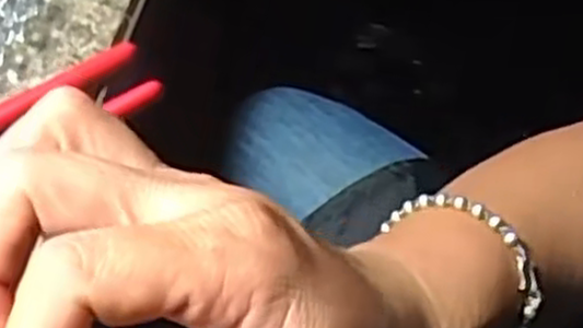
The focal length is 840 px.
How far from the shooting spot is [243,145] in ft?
1.882

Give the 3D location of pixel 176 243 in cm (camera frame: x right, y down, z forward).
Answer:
(-2.3, 1.6, 16.5)

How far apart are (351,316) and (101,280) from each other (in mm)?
57

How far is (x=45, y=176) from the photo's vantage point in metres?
0.172

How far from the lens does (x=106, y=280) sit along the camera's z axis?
0.157m

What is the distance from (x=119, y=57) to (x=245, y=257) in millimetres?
255

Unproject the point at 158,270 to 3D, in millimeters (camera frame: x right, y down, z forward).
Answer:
(-26, 21, 161)

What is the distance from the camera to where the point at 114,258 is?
0.160 metres

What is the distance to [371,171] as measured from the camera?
540 millimetres

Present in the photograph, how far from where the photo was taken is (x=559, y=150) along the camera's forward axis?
1.074 feet

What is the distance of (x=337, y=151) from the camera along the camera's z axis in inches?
21.51

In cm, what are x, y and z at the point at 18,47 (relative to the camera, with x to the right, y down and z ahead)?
(-13.7, -5.8, 40.8)

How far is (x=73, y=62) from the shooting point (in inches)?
16.13

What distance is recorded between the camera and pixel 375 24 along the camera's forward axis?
4.250 feet
